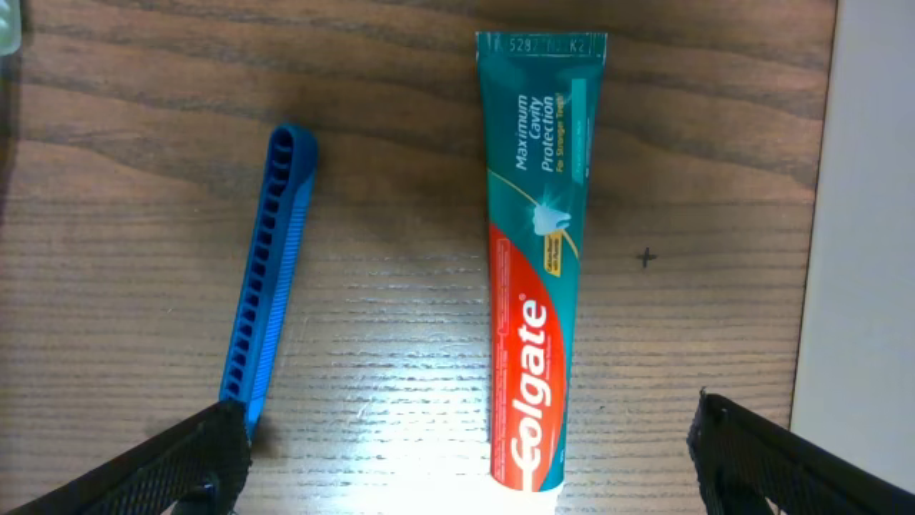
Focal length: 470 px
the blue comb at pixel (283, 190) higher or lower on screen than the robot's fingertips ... higher
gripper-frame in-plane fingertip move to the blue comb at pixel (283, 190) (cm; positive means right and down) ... -4.7, -3.4
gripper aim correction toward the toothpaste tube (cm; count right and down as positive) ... 2.1, -6.3
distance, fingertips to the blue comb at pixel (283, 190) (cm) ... 7.5
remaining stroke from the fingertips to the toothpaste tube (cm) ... 5.7
